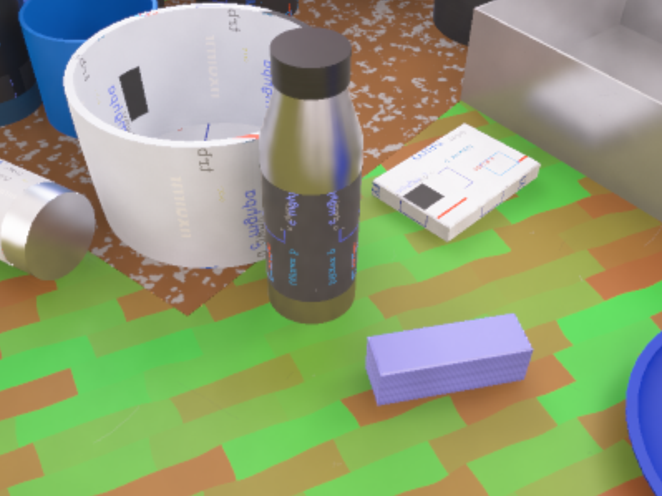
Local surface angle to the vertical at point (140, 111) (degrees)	4°
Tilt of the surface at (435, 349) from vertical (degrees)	90°
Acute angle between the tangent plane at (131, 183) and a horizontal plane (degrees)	88°
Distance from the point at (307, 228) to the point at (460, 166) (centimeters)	14 cm
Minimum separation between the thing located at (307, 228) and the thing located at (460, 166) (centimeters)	5 cm
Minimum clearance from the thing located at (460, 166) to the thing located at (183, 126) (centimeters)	2 cm
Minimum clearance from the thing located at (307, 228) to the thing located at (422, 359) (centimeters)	3 cm
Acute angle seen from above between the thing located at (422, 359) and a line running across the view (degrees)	13°
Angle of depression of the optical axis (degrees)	43°
